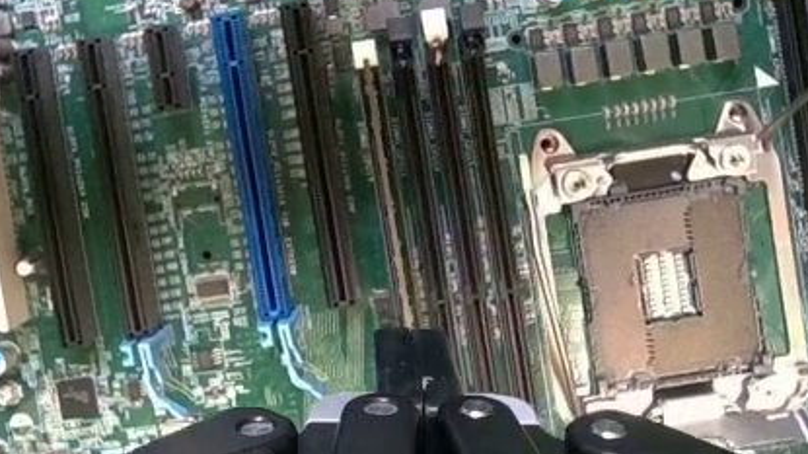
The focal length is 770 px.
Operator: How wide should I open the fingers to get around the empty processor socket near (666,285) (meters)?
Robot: 0.05 m.
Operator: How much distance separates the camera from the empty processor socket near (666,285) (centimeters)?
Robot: 23 cm.
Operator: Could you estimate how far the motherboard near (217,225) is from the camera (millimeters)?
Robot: 234 mm.
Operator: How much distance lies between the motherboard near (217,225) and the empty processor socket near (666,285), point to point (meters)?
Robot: 0.14 m.
